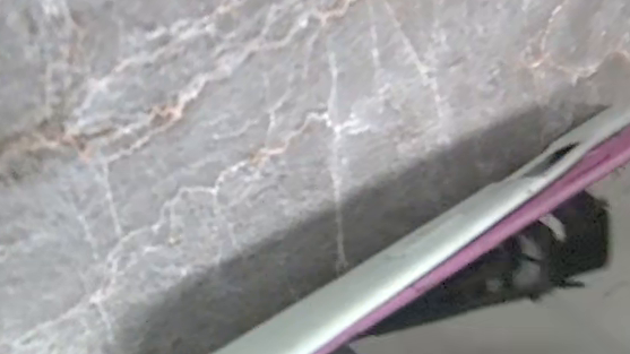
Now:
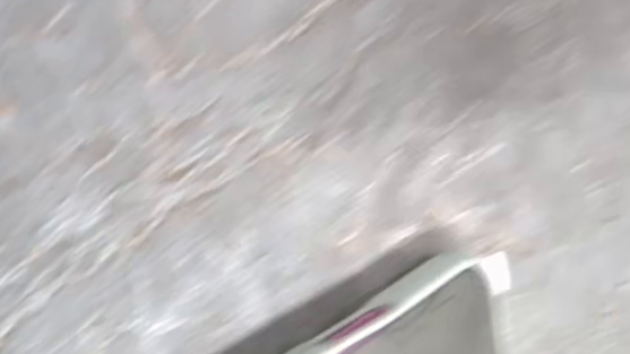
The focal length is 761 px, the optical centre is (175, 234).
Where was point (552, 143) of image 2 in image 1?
out of view
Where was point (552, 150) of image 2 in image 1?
out of view
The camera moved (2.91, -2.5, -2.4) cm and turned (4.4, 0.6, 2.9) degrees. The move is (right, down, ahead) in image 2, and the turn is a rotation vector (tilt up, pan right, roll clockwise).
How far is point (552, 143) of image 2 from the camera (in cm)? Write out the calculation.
Same point in image 1: out of view, so can't triangulate
Depth by eye ≈ 23.7 cm
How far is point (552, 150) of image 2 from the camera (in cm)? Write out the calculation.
Same point in image 1: out of view, so can't triangulate
Depth by eye ≈ 23.7 cm
